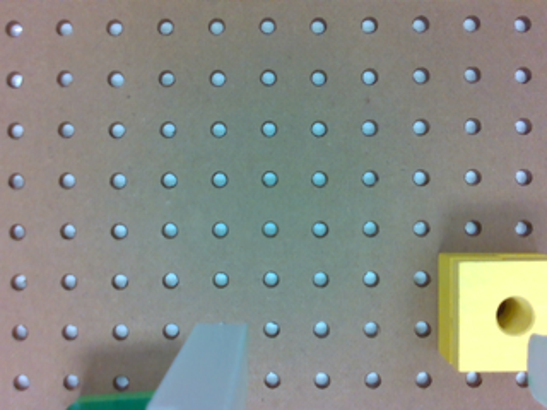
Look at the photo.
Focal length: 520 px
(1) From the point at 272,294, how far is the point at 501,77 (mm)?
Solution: 157
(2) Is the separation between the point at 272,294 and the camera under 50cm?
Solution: Yes
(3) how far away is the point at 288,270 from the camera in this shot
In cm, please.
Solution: 26.4
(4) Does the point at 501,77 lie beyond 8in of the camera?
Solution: Yes
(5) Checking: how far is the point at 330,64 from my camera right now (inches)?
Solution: 10.3
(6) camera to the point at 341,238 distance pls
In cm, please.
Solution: 26.4
